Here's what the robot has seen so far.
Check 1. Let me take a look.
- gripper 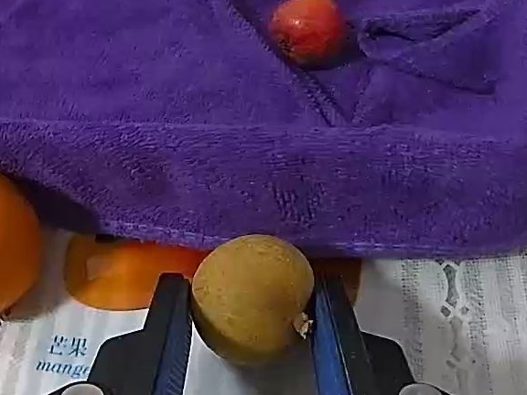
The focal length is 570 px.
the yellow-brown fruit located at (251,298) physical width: 25 millimeters
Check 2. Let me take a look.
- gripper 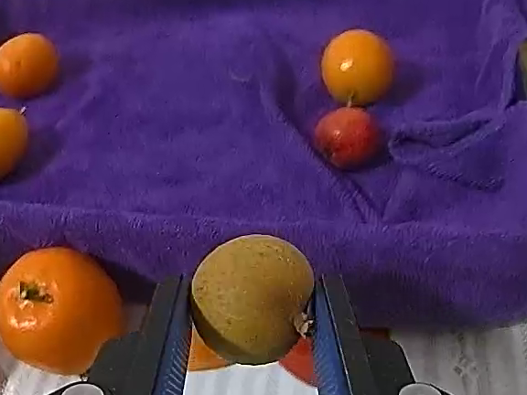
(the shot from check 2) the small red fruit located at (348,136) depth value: 207 millimeters
